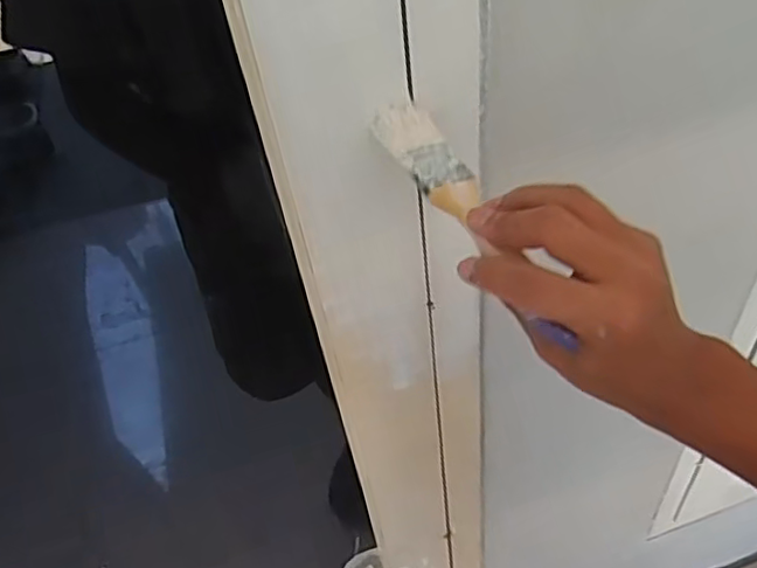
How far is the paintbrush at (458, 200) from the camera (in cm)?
37.1
